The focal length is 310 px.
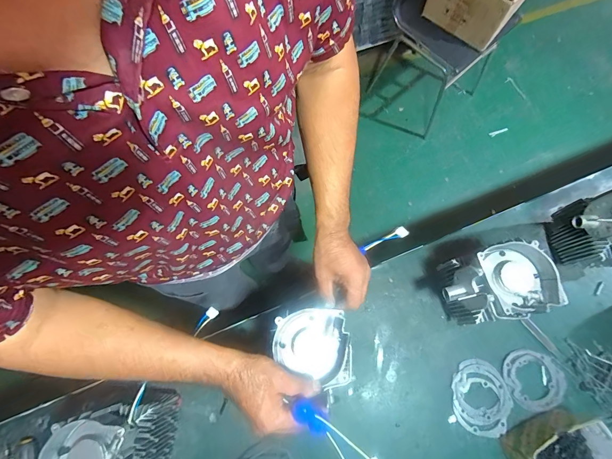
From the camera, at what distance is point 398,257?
72.3cm

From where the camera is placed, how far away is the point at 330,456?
0.612 metres

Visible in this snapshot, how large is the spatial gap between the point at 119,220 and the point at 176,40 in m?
0.129

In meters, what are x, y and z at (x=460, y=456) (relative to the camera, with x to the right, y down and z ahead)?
(0.291, 0.428, 0.590)

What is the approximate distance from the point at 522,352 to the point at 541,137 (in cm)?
151.0

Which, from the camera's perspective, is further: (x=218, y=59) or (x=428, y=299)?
(x=428, y=299)

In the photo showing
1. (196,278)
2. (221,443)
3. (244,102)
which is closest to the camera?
(244,102)

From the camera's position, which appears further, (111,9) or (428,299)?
(428,299)

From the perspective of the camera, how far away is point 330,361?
0.509 metres

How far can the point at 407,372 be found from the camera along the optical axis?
0.639 meters

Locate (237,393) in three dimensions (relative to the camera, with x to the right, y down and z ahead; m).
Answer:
(-0.085, 0.204, 0.390)

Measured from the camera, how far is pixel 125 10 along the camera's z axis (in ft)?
0.497

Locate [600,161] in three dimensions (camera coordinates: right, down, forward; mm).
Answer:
(1458, -337, 1549)

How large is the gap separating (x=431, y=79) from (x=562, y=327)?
4.657 ft

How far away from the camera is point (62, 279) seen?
0.262 m

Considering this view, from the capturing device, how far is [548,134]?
1.670m

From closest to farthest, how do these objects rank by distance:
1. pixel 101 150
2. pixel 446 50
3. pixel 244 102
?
pixel 101 150
pixel 244 102
pixel 446 50

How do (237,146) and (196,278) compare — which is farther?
(196,278)

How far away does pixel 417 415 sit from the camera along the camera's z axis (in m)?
0.616

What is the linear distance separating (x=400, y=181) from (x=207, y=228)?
138.6cm

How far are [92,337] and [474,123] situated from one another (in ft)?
6.052

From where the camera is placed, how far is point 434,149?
1.620 m

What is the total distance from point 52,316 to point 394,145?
62.70 inches
